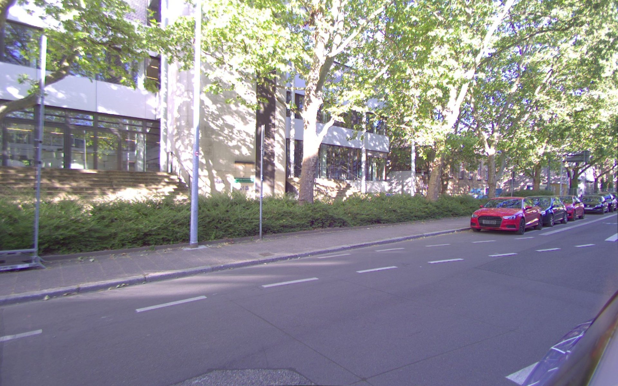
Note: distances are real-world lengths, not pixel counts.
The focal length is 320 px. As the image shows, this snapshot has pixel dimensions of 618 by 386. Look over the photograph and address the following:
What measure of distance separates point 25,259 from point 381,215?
1109 cm

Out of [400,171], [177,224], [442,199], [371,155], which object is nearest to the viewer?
[177,224]

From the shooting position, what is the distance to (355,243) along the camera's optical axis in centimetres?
918

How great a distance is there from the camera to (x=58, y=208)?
24.1 ft

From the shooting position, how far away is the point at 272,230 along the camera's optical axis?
32.4ft

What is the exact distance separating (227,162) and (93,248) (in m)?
10.9

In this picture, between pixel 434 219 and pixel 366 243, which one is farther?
pixel 434 219

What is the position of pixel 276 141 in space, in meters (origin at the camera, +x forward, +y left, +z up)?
(19.47, 1.75, 2.82)

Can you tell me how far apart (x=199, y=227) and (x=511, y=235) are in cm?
1062

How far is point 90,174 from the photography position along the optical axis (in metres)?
13.8

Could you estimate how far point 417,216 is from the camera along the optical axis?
15.0 meters

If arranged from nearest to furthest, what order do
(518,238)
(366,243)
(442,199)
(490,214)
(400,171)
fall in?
(366,243)
(518,238)
(490,214)
(442,199)
(400,171)

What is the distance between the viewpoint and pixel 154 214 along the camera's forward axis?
850 cm

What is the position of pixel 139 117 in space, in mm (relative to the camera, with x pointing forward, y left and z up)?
(19131, 9910, 4147)

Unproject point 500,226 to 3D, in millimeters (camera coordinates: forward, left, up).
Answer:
(12129, -7428, -1357)

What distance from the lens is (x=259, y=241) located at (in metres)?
8.90

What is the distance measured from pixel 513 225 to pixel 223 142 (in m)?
13.8

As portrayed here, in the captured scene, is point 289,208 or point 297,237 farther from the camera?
point 289,208

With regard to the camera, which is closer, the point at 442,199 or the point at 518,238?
the point at 518,238

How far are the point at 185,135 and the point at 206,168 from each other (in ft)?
6.38

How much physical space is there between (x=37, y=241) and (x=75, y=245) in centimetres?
63

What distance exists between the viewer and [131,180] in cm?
1425

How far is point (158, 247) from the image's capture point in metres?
7.61
